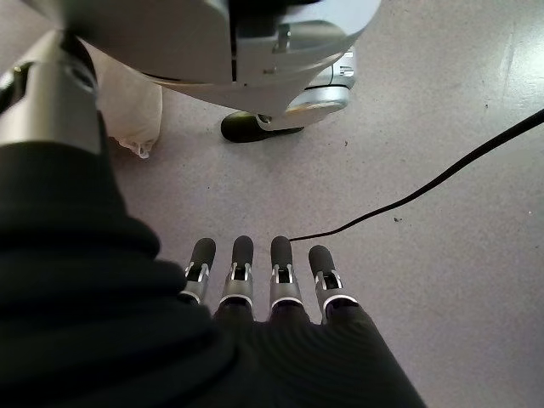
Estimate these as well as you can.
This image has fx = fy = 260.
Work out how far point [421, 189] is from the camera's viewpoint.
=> I'd estimate 58.7 cm.
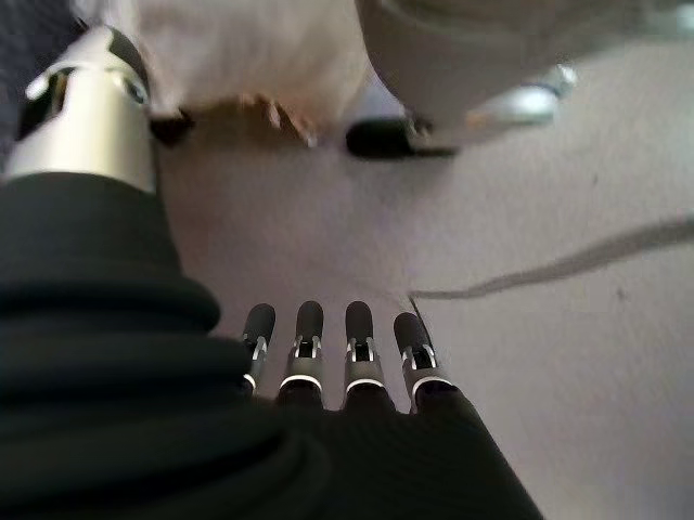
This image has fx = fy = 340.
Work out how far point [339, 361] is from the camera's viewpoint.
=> I'd estimate 68.2 cm.
